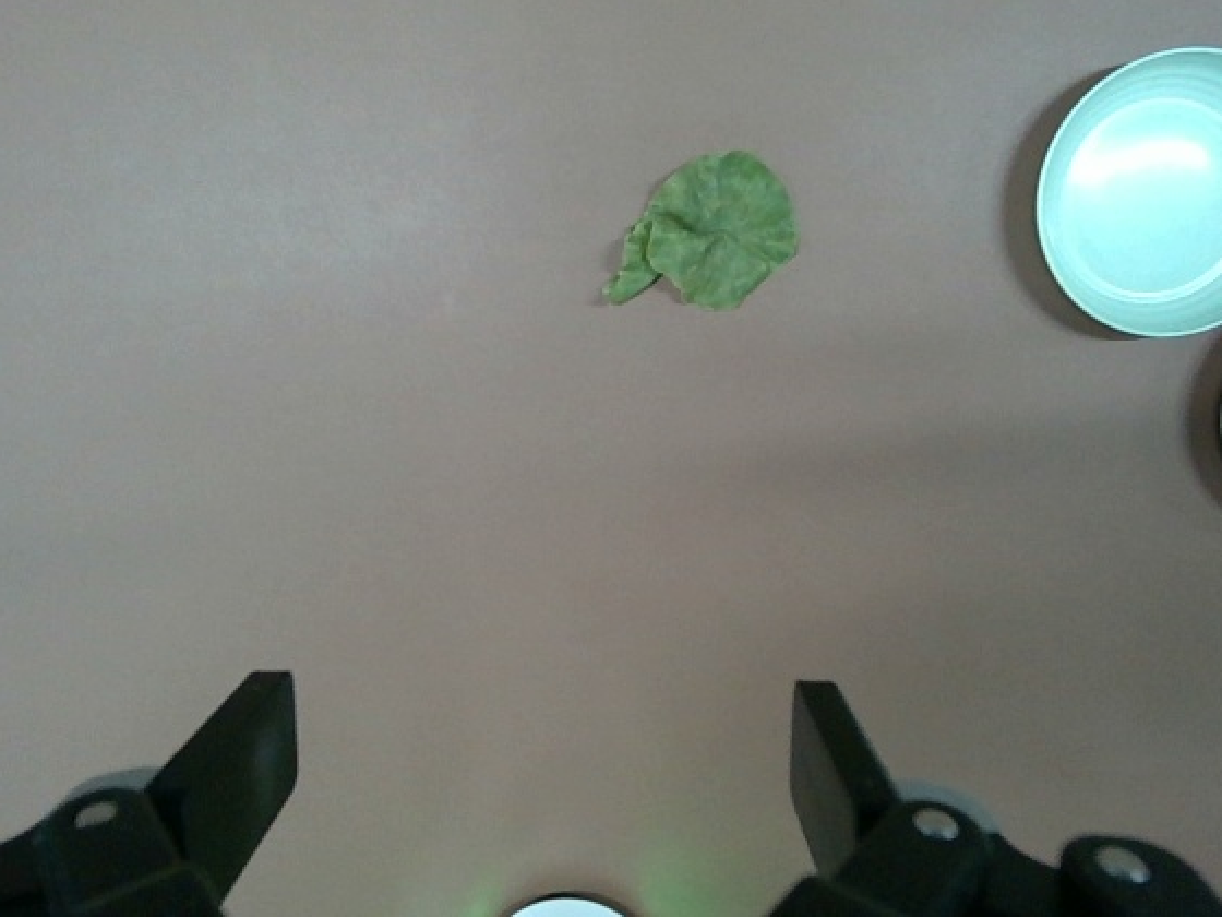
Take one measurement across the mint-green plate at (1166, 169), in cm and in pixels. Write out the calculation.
Actual span ≈ 19.6 cm
Edges: (1163, 53), (1163, 335)
Span in pixels = 335 − 53 = 282 px
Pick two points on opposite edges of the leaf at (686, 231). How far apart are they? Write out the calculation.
Actual span ≈ 10.1 cm
Edges: (654, 195), (745, 298)
Span in pixels = √((745 − 654)² + (298 − 195)²) = 137 px
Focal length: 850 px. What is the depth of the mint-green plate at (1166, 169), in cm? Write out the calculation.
Distance = focal length × actual span / span in pixels = 850 × 19.6 / 282 = 59.1 cm
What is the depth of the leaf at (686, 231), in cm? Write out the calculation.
Distance = focal length × actual span / span in pixels = 850 × 10.1 / 137 = 62.7 cm
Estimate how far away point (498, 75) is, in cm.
60.7
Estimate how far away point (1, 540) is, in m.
0.67
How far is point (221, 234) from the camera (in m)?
0.63
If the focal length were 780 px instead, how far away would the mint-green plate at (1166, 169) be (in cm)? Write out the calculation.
Distance = focal length × actual span / span in pixels = 780 × 19.6 / 282 = 54.2 cm
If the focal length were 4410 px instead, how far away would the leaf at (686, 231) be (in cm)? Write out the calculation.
Distance = focal length × actual span / span in pixels = 4410 × 10.1 / 137 = 325.1 cm
